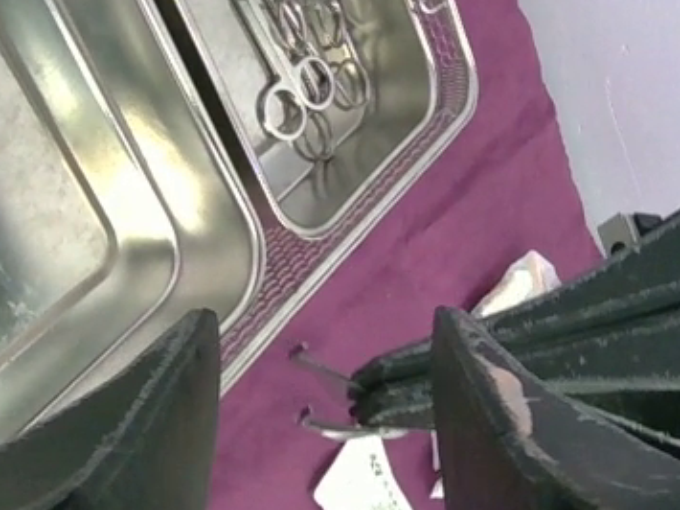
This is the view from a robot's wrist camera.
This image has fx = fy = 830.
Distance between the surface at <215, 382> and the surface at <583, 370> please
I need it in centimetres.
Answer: approx. 7.2 centimetres
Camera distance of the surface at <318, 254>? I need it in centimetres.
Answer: approx. 34.6 centimetres
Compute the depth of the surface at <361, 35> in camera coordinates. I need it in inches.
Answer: approx. 17.7 inches
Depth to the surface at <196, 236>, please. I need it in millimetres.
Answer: approx. 343 millimetres
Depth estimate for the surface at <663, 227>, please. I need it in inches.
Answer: approx. 6.6 inches
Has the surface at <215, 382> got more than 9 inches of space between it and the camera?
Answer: no
